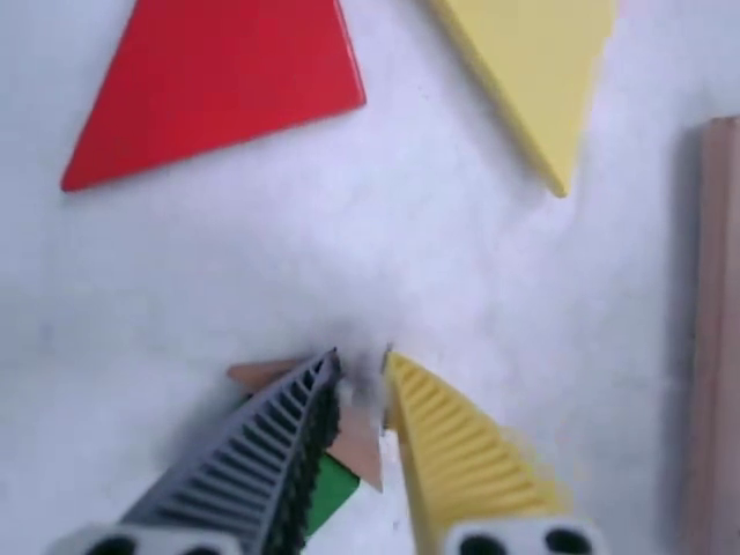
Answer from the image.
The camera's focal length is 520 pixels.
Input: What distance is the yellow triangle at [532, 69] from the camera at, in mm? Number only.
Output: 106
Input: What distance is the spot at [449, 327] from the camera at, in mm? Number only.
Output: 128
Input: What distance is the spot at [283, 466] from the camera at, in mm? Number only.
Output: 90
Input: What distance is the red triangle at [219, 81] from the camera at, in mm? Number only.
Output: 107
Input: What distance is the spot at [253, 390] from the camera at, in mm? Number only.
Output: 129
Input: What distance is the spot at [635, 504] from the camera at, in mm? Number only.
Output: 139
